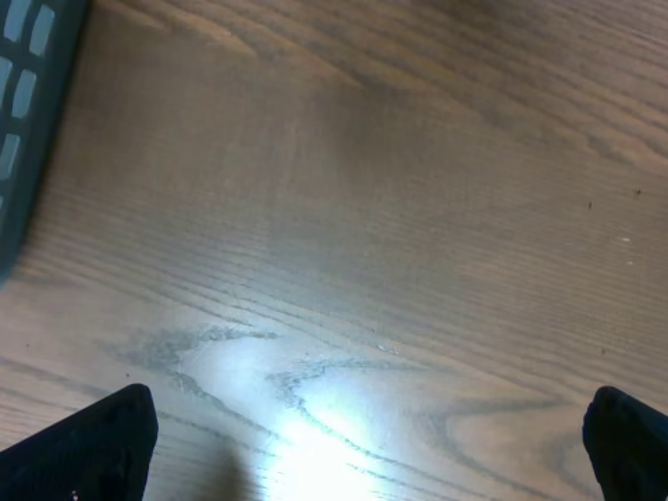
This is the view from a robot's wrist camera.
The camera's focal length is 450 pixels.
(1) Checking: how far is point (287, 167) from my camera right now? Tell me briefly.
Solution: Point (287, 167) sits about 31.6 cm away.
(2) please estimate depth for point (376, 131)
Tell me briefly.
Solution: 31.4 cm or so.
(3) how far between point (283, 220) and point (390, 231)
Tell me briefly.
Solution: Best guess: 7.5 cm.
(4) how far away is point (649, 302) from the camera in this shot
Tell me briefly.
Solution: Roughly 32.3 cm.
